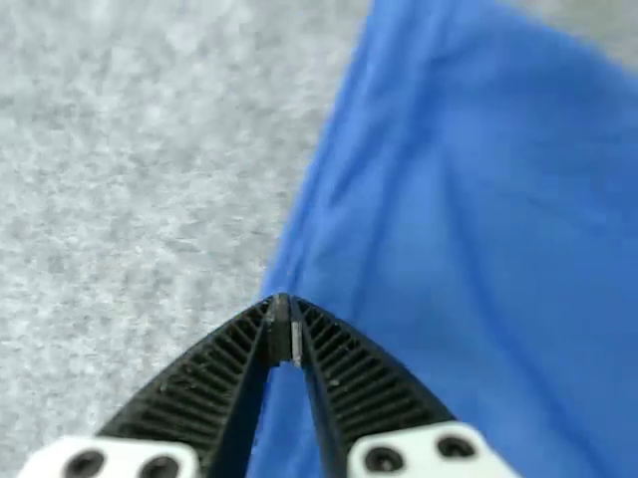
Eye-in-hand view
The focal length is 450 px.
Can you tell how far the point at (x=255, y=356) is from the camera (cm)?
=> 10.6
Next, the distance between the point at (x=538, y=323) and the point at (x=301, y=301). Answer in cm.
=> 7.0
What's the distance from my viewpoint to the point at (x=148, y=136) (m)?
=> 0.125
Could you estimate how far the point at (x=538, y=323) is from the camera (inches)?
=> 5.2
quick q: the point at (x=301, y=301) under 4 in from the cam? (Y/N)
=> N.
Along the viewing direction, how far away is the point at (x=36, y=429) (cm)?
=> 14.5
